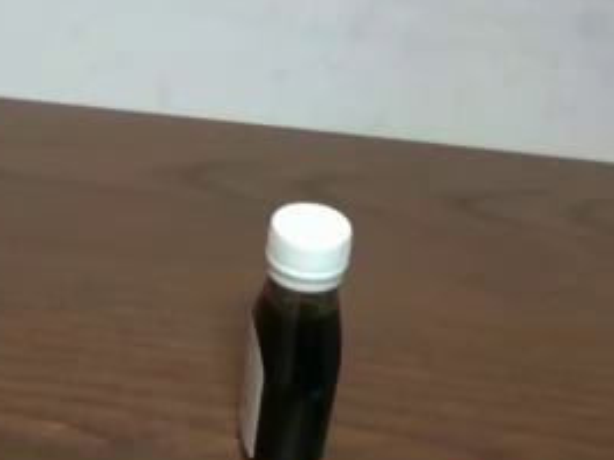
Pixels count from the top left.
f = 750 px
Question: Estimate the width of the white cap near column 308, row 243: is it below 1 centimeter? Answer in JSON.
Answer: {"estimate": false}

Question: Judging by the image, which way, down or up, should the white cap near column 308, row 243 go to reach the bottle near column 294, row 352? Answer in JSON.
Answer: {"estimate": "down"}

